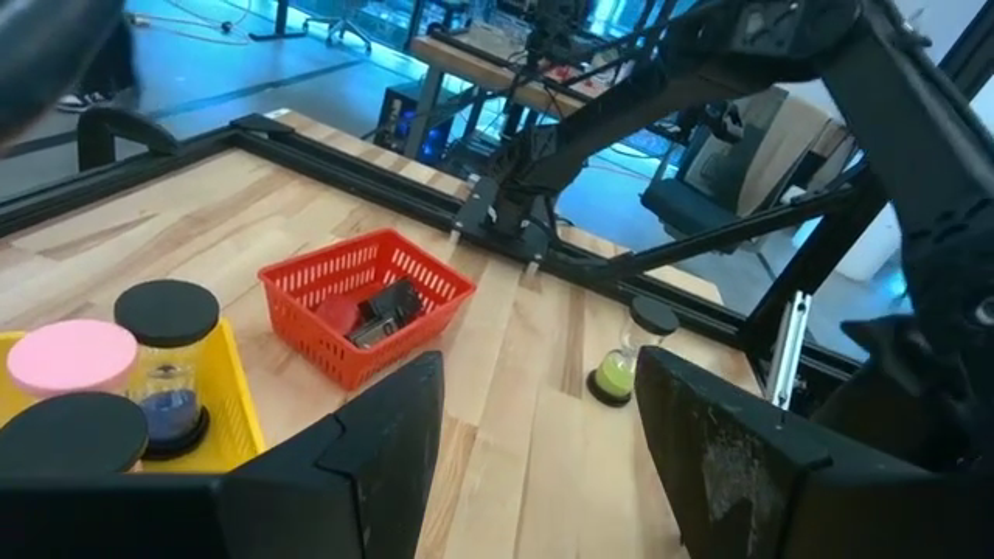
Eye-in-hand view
Which way should the gripper move sideways to bump into the pink cylinder at x=73, y=356, left or right, from the camera's view?
Answer: left
Which side of the yellow basket at x=229, y=447 do I nudge, left or right, so it ends up farther from the middle of the image?
Answer: right
